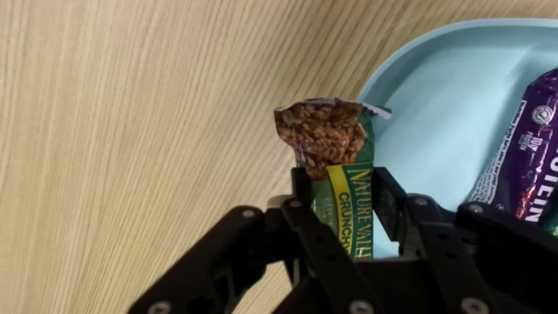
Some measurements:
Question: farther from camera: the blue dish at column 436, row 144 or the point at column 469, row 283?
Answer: The blue dish at column 436, row 144.

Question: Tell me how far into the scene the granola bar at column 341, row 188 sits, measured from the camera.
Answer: 6.0 inches.

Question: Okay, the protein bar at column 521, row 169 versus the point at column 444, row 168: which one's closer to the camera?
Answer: The protein bar at column 521, row 169.

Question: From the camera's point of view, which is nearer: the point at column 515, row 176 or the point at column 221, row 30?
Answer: The point at column 515, row 176.

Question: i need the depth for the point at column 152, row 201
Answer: 10.6 inches.

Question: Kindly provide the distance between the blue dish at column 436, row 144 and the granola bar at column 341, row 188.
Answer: 3.7 inches.

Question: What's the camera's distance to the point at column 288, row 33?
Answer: 7.8 inches.

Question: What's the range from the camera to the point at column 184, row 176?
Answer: 10.0 inches.

